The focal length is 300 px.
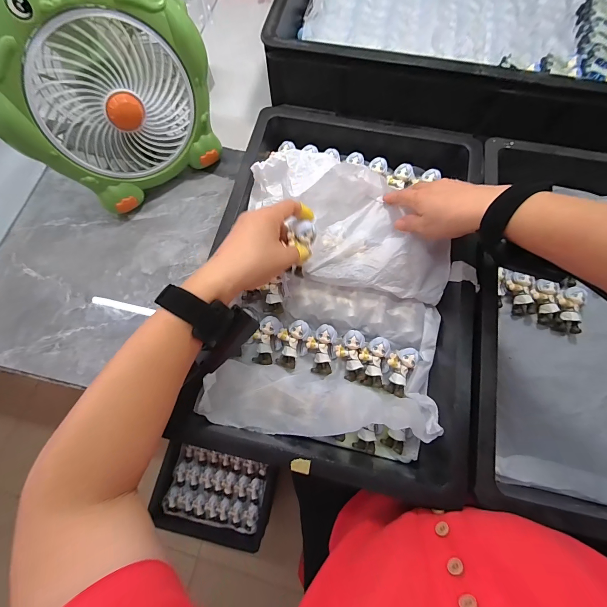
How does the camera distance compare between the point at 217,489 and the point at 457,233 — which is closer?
the point at 457,233

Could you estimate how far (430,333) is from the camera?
1.223 feet

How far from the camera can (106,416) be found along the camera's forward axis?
220 millimetres

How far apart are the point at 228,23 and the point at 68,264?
1.982ft

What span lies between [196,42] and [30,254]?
0.41 metres

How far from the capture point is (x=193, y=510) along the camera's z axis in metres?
0.90

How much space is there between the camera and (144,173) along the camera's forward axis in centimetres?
45.5

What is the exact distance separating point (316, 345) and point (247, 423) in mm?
125

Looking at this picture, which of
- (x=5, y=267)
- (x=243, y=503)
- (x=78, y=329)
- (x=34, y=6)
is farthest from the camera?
(x=243, y=503)

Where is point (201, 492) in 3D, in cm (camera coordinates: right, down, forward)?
(-30.8, 57.1, 90.6)

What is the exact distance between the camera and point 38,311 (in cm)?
44.9

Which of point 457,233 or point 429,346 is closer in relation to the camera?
point 457,233

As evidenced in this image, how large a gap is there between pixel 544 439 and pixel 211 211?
0.55 m

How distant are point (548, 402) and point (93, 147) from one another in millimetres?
669

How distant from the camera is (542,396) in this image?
1.235 feet

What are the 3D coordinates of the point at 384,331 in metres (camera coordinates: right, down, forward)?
(0.109, 0.037, 0.401)

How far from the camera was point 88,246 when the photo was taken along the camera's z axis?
0.48 m

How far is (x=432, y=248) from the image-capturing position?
39.1 cm

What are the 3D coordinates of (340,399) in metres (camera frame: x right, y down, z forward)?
(0.044, 0.116, 0.359)

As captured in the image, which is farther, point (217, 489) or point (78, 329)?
point (217, 489)

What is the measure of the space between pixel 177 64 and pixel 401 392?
0.50 m

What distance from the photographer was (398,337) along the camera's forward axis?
39.6 centimetres

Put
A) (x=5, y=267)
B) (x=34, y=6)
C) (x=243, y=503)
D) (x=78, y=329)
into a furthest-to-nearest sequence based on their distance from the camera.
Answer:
(x=243, y=503), (x=5, y=267), (x=78, y=329), (x=34, y=6)
